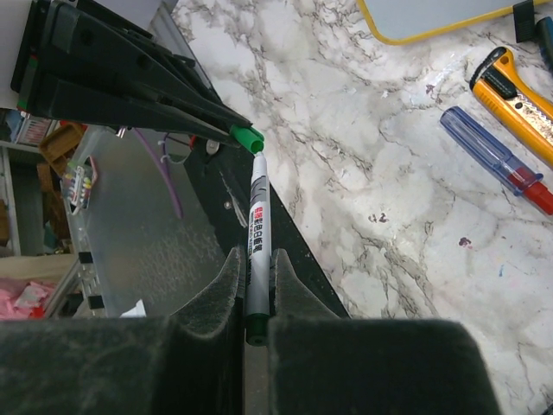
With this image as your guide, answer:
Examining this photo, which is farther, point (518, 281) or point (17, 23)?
point (518, 281)

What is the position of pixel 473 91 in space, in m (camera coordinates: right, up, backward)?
(0.171, 0.104, -0.294)

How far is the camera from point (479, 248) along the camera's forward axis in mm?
292

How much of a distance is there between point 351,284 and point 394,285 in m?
0.05

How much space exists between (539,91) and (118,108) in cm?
31.8

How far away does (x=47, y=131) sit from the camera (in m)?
2.07

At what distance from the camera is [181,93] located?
0.21 meters

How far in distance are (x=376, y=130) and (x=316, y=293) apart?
0.20 m

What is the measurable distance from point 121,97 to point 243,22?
38.6 cm

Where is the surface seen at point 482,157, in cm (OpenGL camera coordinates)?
(17.3, 4.4, -28.5)

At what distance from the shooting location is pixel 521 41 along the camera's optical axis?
276 mm

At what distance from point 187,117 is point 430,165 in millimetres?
230

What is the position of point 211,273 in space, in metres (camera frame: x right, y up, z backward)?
(-0.102, -0.096, -0.510)

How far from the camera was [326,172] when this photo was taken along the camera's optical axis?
1.309 feet

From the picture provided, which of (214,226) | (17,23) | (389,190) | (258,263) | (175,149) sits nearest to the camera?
(258,263)

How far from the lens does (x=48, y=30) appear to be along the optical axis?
0.545 ft

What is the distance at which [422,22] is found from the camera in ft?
1.01

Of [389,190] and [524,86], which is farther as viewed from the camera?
[389,190]

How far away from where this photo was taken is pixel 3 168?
226.1 cm

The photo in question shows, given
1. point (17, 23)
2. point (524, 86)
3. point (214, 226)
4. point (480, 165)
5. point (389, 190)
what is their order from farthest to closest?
1. point (214, 226)
2. point (389, 190)
3. point (480, 165)
4. point (524, 86)
5. point (17, 23)

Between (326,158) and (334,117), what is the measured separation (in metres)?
0.05

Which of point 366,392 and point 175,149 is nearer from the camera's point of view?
point 366,392

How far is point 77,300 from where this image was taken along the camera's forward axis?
81.4 centimetres
